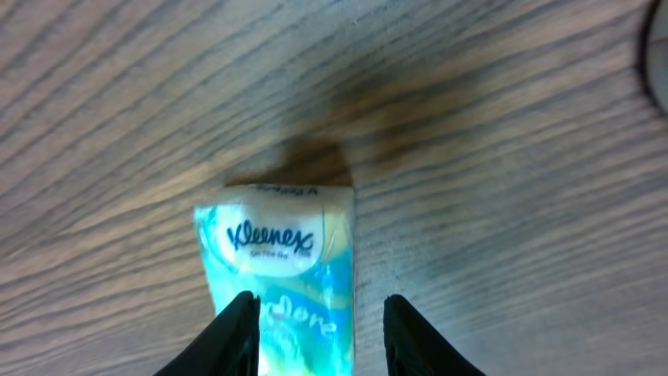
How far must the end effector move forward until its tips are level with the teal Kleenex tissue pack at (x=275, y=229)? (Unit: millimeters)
17
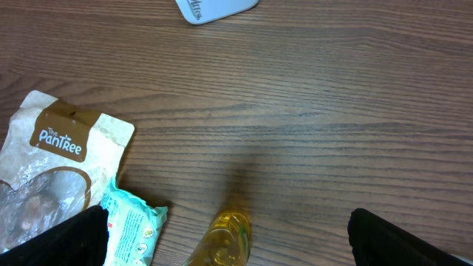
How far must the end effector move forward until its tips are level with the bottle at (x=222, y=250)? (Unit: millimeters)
52
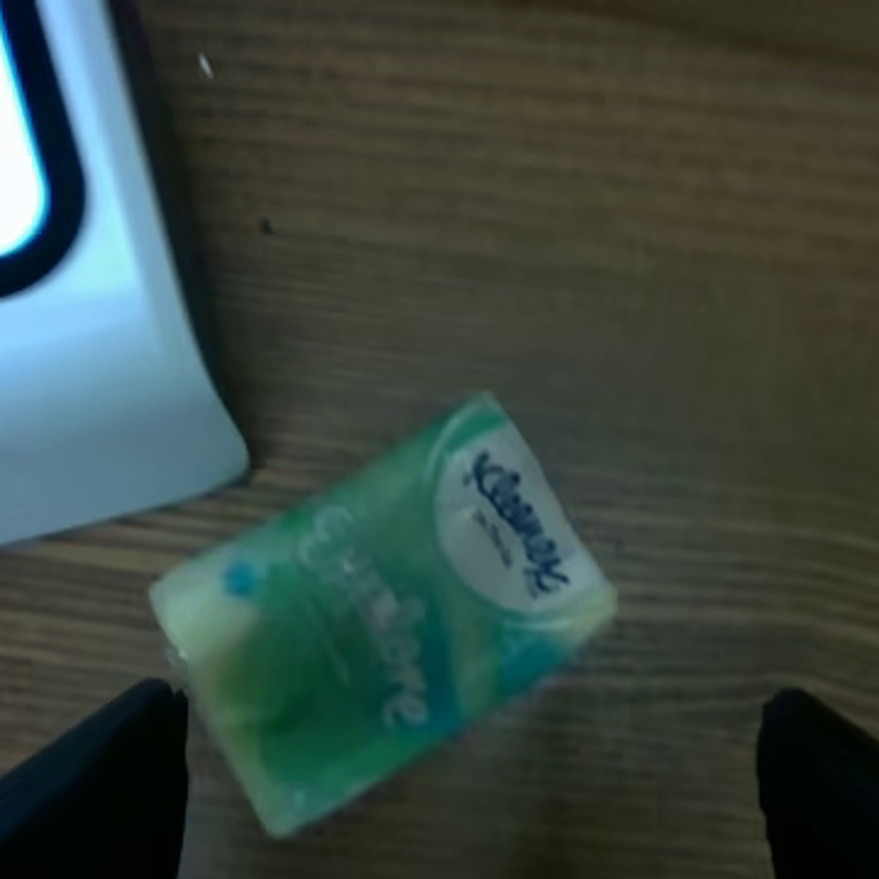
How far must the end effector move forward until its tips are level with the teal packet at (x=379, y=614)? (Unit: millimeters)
45
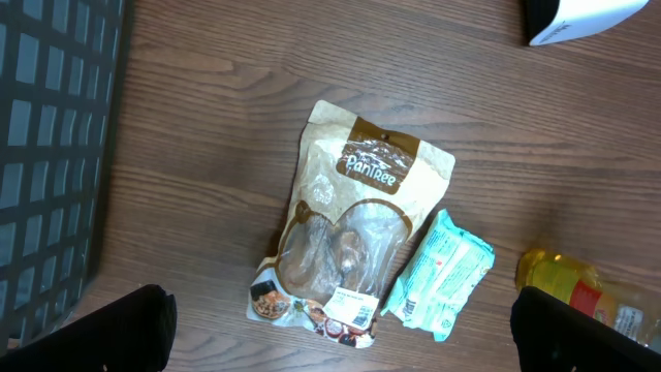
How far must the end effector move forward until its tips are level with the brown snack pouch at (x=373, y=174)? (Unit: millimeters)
238
